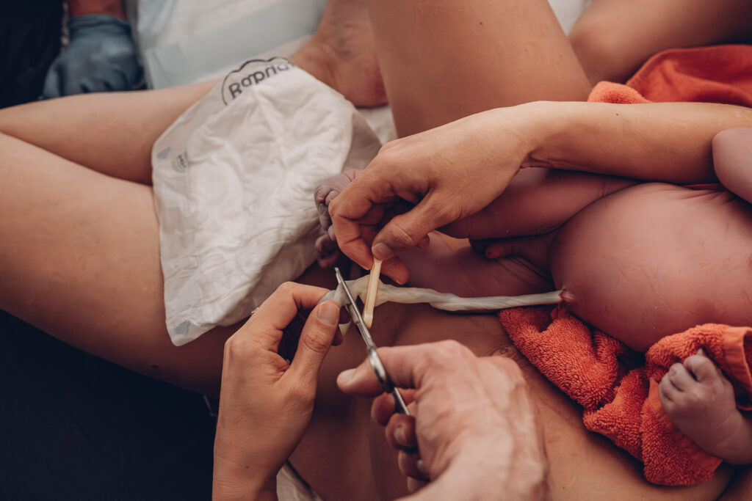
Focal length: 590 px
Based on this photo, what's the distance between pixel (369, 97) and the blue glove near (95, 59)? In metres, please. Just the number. 0.275
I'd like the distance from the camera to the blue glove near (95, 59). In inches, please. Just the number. 23.0
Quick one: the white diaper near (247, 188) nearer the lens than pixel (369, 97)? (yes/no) Yes
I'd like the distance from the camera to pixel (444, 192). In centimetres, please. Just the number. 33.5
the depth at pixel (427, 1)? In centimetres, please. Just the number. 38.1
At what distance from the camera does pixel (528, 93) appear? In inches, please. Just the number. 15.5
